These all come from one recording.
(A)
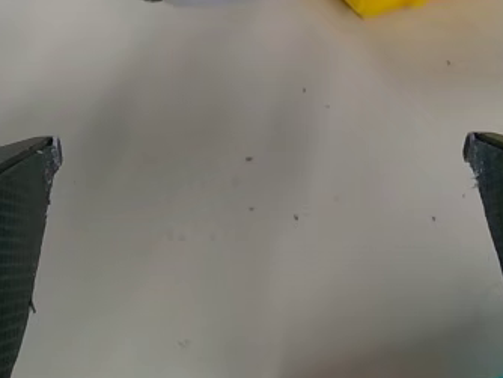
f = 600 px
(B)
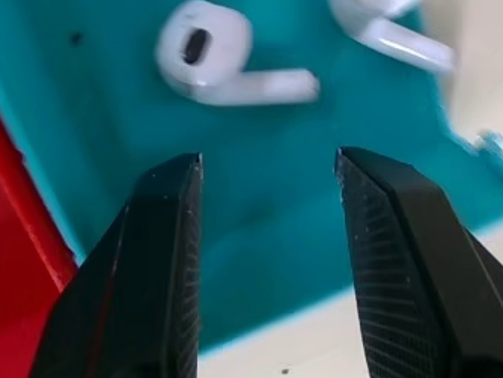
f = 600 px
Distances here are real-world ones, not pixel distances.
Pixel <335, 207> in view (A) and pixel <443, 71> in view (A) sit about 11.8cm from each other.
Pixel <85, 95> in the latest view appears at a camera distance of 11.8cm.
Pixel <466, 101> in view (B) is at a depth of 14.1cm.
